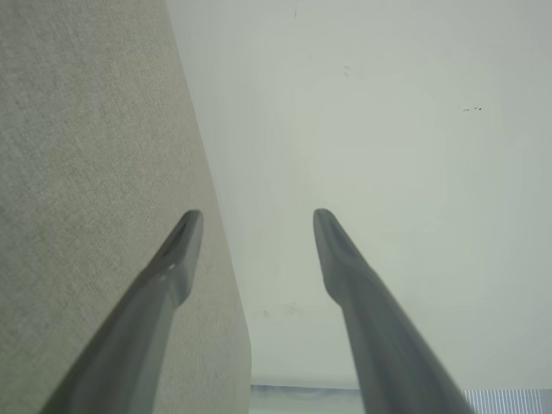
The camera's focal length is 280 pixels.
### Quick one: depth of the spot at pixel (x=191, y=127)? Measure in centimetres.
Its depth is about 34.6 cm.

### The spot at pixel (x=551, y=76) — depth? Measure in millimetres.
It's 523 mm away.

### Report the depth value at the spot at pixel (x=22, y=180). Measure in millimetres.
About 133 mm from the camera.

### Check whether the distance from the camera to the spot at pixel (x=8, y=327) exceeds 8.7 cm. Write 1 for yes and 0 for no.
1

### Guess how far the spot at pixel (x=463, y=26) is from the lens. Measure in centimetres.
Looks like 49.3 cm.

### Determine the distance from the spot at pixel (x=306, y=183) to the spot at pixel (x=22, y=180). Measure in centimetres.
Approximately 59.3 cm.

